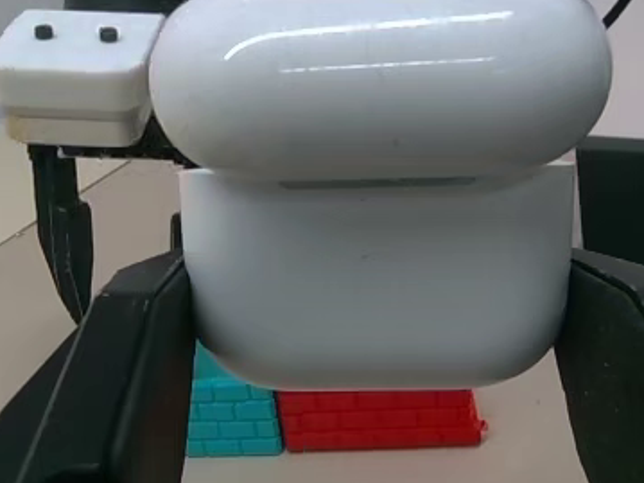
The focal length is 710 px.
Let me know the depth of the case at (375, 216).
A) 3.3 inches
B) 7.2 inches
=> A)
Quick one: depth of the surface at (366, 169)?
A) 5.7 inches
B) 10.6 inches
C) 1.6 inches
D) 3.0 inches
=> D)
I want to know how far the surface at (635, 324) is from the camera.
A) 1.5 inches
B) 2.9 inches
=> B)
Does the gap between the lens and the surface at (137, 295) exceed 1 inch?
A) No
B) Yes
=> B)
quick q: the surface at (155, 261) farther from cam than the surface at (17, 430)?
A) No
B) Yes
=> B)
Could you estimate how far the surface at (513, 185) is from the camera?
A) 1.6 inches
B) 3.3 inches
=> B)
How far into the scene is the surface at (212, 13), counting from the camera?
A) 20.9 inches
B) 2.9 inches
C) 5.7 inches
D) 10.9 inches
=> B)
Give an estimate of the distance between the case at (375, 216) and the surface at (17, 430).
A) 1.0 inches
B) 1.8 inches
=> B)
